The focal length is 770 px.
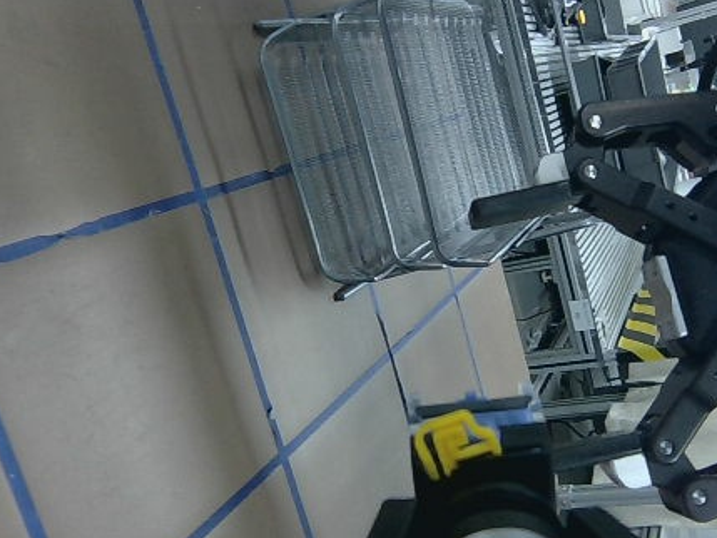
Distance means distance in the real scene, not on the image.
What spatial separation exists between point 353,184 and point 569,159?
1.798ft

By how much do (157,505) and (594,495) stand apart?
725 millimetres

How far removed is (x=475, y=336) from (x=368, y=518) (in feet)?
1.36

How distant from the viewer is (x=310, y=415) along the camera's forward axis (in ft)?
2.43

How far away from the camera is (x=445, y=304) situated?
106.4cm

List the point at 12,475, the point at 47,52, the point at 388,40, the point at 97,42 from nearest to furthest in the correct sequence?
1. the point at 12,475
2. the point at 47,52
3. the point at 97,42
4. the point at 388,40

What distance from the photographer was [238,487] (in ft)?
2.09

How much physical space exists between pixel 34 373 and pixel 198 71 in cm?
30.5

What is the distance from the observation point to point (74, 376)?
20.44 inches

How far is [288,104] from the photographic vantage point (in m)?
0.77

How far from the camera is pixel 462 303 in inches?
44.13

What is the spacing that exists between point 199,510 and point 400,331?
15.42 inches

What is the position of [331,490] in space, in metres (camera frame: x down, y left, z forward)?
(0.212, 0.025, 0.750)

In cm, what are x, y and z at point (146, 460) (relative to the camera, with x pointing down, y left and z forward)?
(13.4, 14.7, 55.9)

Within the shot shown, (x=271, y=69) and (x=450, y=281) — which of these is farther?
(x=450, y=281)

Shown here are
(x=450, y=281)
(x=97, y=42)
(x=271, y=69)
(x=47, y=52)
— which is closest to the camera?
(x=47, y=52)

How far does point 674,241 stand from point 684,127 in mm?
40

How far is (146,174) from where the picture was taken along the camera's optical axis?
605 mm

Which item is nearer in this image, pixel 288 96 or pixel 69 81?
pixel 69 81

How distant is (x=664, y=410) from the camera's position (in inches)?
9.98

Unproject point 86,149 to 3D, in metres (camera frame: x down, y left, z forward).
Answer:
(-0.083, 0.188, 0.559)

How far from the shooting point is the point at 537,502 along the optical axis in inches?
5.65

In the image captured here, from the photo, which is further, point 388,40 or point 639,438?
point 388,40
